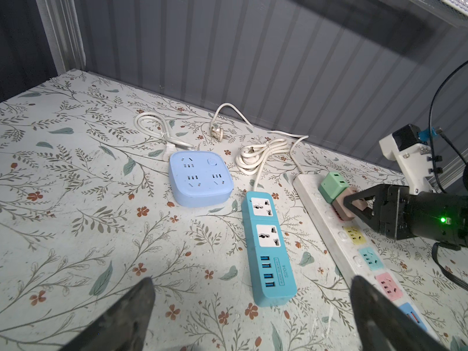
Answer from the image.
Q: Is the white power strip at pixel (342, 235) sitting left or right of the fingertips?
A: Right.
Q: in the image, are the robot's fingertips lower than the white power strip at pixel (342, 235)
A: Yep.
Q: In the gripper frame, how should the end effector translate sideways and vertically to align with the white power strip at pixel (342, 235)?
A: Right: 159 mm, down: 151 mm.
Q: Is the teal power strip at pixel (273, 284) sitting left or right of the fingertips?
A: Right.
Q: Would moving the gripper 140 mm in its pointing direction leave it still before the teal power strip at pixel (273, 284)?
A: Nope.
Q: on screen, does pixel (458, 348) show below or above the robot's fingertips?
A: Below.
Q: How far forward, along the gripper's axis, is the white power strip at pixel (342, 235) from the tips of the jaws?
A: 196 mm.
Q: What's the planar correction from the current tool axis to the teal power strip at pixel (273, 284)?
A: Right: 30 mm, down: 138 mm.
